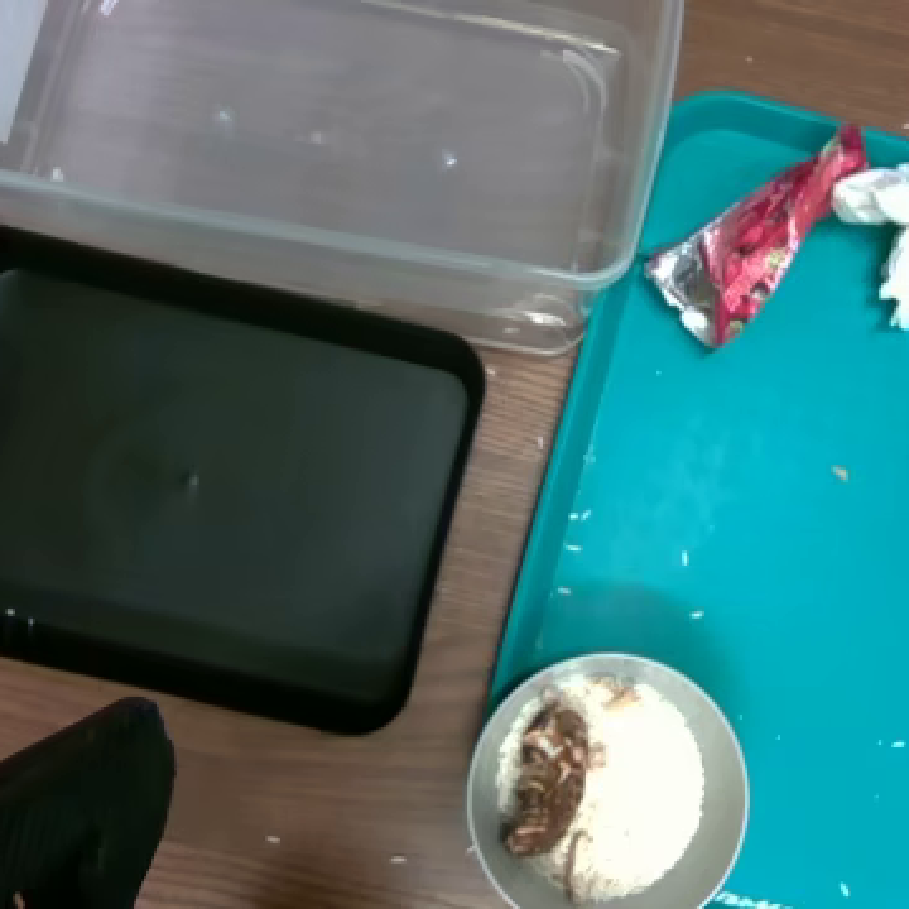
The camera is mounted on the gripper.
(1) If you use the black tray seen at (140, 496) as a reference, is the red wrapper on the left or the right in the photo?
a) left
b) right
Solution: b) right
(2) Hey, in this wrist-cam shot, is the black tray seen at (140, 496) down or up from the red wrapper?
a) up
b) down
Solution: b) down
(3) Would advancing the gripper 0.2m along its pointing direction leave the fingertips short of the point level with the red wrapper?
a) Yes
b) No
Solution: a) Yes
